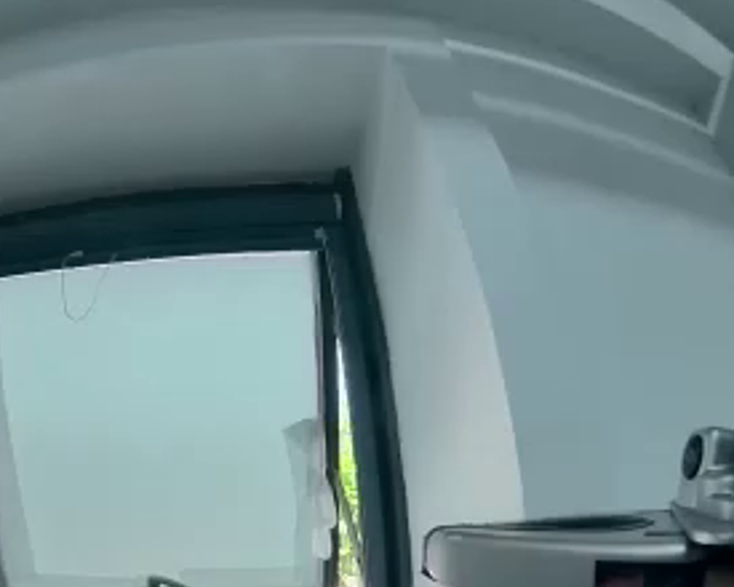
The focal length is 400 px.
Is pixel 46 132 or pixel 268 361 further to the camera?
pixel 268 361

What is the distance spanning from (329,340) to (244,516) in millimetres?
410

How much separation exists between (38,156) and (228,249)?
1.250 feet

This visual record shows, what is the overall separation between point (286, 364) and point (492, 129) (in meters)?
0.540

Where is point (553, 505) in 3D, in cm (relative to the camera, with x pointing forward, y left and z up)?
(36.1, -19.0, -18.5)

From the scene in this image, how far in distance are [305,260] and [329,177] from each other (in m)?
0.172

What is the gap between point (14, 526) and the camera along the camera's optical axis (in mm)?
534

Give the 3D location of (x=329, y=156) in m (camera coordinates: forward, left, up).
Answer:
(0.794, 0.061, 0.259)

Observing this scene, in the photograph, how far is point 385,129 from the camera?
2.183ft

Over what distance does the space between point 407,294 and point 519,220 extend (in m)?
0.178

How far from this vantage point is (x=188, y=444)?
71.1 cm

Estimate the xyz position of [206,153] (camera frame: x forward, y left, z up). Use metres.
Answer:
(0.704, 0.267, 0.264)

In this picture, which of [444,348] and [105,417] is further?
[105,417]

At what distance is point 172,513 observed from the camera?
0.669 meters

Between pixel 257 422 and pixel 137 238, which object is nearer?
pixel 137 238

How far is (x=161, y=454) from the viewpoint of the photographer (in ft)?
2.257

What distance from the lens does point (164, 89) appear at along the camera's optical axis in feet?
1.871

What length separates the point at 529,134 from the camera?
2.068 ft

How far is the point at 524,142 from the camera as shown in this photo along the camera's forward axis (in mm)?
613

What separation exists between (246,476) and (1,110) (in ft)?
2.640

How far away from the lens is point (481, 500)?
1.325 ft
